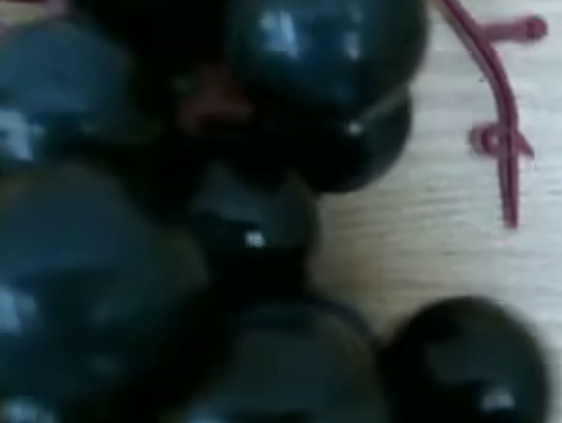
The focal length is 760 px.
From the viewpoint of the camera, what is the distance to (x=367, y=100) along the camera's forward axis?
0.081m

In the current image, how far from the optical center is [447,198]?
120mm

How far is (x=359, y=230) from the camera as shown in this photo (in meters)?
0.121

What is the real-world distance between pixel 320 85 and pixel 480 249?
5.6 cm

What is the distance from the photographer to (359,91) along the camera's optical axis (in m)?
0.079

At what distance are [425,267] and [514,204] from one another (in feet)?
0.058

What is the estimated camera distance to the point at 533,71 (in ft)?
0.383

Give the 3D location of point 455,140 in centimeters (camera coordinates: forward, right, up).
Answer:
(11.9, 2.8, 1.1)

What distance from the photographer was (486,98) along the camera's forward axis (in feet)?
0.385

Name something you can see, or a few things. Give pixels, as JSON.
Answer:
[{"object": "black grapes", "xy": [212, 247]}]

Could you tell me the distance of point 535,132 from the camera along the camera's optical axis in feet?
0.388

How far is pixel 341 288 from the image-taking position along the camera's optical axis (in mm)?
123

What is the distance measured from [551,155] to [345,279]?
0.039 metres

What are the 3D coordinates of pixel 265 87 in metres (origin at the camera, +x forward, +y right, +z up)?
(0.080, -0.002, 0.013)
